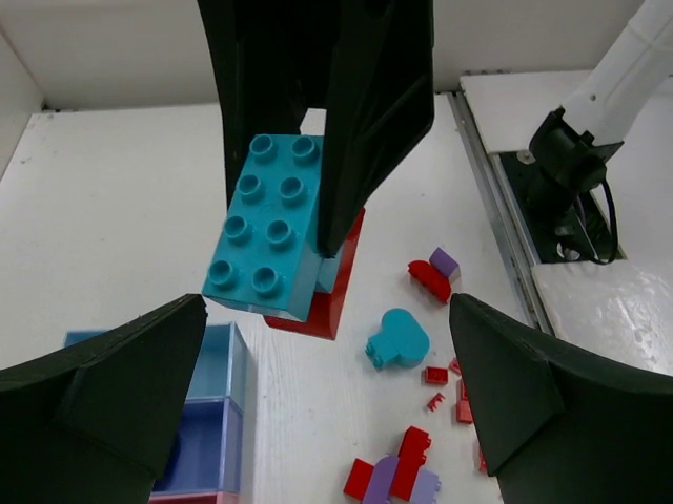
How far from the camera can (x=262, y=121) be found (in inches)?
6.22

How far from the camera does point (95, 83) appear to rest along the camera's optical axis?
69.5 centimetres

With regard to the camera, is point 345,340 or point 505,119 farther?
point 505,119

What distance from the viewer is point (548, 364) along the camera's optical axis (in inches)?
3.20

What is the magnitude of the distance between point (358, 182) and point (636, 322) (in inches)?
19.65

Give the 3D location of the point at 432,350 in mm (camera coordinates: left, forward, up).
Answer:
(-107, 472, -106)

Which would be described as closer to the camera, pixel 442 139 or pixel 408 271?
pixel 408 271

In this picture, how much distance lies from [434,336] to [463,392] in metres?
0.070

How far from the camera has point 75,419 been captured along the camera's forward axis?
0.260 ft

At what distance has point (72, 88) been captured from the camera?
701mm

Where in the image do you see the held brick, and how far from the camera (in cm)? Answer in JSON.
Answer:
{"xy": [264, 225], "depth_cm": 13.6}

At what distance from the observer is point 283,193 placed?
5.39 inches

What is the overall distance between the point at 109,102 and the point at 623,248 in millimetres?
853

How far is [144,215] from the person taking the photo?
568mm

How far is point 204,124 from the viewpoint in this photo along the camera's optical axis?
0.667 meters

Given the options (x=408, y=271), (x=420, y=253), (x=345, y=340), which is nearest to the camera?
(x=345, y=340)

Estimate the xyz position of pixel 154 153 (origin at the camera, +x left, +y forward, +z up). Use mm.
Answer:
(286, 631, 161)

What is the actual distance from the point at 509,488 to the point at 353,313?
0.398 m
